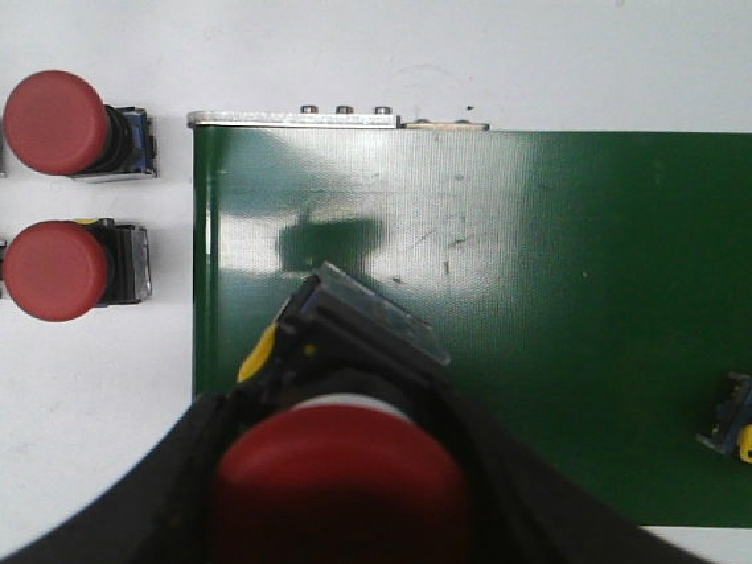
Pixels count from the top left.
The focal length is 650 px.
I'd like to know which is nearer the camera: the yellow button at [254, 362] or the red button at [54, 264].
The yellow button.
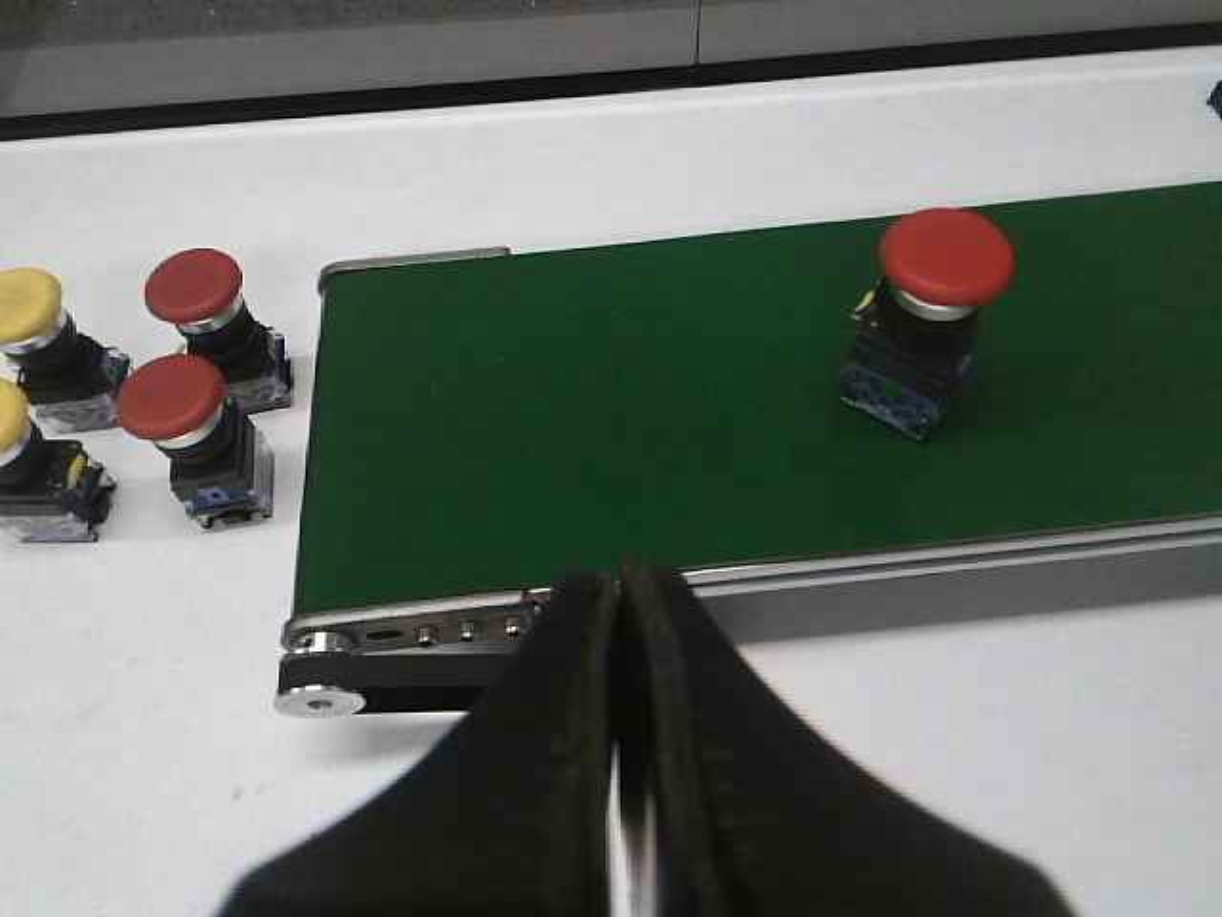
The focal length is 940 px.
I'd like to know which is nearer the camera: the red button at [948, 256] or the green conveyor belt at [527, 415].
The red button.
